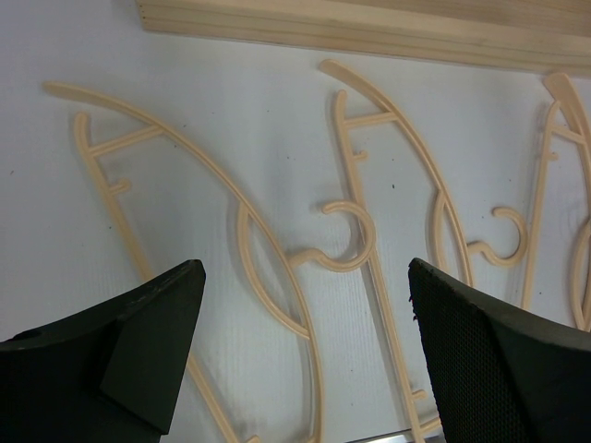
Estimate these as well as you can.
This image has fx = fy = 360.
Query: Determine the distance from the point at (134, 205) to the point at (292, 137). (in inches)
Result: 5.9 inches
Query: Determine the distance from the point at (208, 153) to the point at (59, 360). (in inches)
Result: 10.6 inches
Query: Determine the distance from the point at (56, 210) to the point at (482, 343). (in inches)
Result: 12.3 inches
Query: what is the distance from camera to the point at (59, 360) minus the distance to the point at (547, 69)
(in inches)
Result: -13.3 inches
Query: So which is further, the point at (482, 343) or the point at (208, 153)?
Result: the point at (208, 153)
